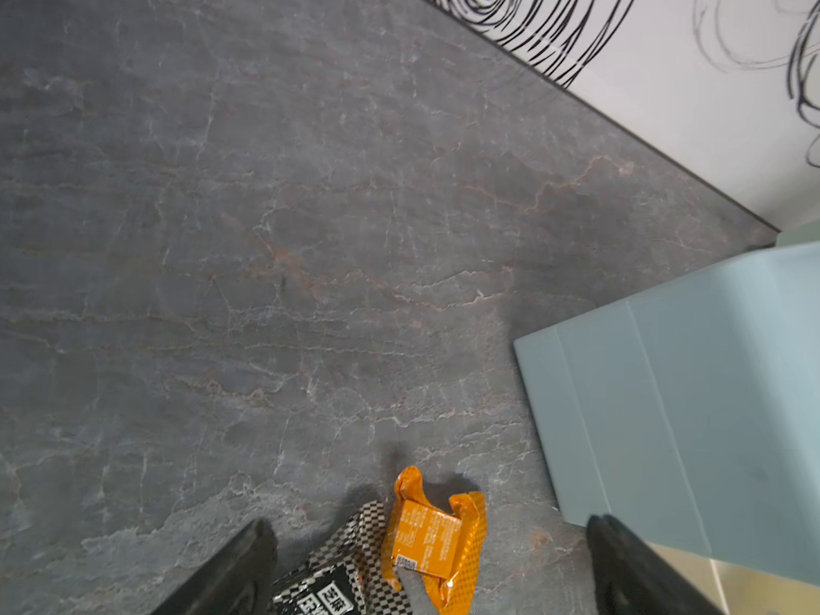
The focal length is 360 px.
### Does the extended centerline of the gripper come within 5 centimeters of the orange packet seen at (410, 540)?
no

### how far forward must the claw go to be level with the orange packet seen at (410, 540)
about 7.1 centimeters

